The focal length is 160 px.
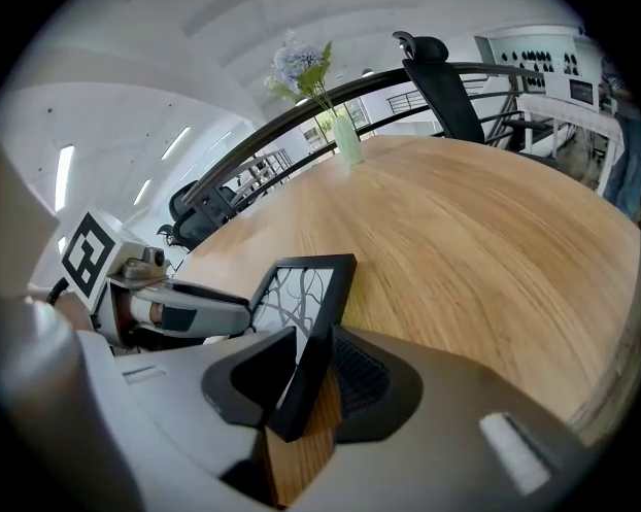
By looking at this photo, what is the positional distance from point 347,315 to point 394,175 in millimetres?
253

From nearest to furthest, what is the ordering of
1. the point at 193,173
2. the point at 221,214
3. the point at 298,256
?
the point at 298,256
the point at 221,214
the point at 193,173

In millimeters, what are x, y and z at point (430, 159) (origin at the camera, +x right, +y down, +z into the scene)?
(208, -181, 230)

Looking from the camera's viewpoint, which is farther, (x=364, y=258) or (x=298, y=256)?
(x=298, y=256)

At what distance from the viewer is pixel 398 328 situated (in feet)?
0.326

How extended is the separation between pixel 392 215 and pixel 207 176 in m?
0.901

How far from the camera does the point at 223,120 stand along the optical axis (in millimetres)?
3473

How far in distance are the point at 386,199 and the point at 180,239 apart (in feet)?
3.918

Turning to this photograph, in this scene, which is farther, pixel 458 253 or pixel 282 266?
pixel 282 266

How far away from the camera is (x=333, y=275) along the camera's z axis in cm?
14.8

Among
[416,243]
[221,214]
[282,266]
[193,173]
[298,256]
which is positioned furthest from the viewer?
[193,173]

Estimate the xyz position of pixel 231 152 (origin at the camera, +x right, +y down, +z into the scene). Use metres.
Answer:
(-0.434, -0.506, 0.611)

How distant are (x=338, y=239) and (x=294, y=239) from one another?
0.292 feet

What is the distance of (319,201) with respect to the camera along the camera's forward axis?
315 millimetres

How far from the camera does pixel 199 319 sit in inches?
3.96

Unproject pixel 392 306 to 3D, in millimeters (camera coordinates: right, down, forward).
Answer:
(56, 39, 112)

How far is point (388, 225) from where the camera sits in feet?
0.568

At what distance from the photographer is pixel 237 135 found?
4.001 m

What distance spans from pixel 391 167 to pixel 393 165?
10 millimetres

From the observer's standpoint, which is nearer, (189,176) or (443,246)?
(443,246)

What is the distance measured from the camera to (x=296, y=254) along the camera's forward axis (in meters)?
0.223

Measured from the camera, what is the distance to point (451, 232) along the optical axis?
4.87 inches

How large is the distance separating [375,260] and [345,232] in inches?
2.64
